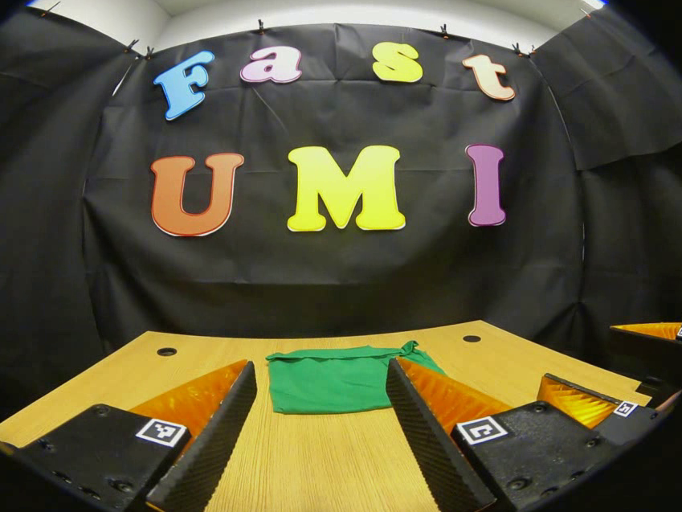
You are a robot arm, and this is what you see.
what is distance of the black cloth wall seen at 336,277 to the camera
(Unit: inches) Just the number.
27.7
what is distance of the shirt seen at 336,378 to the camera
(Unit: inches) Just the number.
18.0
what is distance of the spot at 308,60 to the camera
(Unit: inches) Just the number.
24.7
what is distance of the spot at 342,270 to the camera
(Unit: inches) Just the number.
27.7
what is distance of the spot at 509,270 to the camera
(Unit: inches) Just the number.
27.6
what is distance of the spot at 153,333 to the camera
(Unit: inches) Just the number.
23.9
